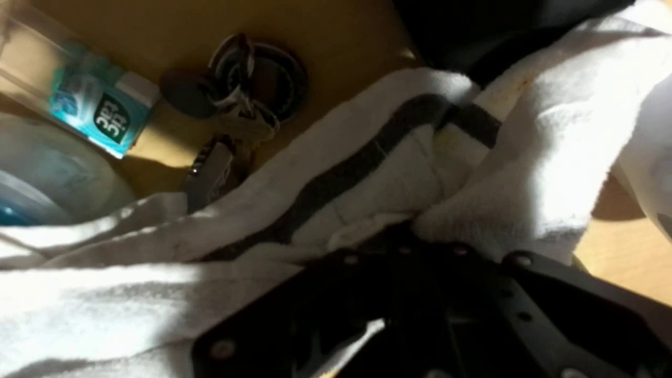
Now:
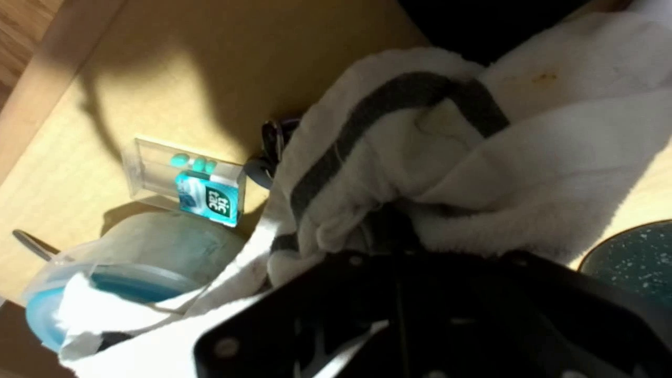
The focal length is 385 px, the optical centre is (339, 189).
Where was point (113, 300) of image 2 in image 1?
out of view
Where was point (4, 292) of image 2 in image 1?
out of view
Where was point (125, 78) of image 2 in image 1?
out of view
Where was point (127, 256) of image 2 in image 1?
out of view
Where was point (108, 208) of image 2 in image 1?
out of view
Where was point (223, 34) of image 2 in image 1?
out of view
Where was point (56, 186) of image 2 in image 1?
out of view
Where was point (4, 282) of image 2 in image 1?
out of view
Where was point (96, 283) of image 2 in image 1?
out of view
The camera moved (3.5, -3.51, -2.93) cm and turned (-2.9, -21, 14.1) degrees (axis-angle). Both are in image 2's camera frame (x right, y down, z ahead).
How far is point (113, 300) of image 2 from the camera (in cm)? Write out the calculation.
Same point in image 1: out of view, so can't triangulate
Depth by eye ~ 21.1 cm
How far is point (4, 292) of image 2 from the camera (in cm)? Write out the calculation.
Same point in image 1: out of view, so can't triangulate
Depth by eye ~ 42.4 cm
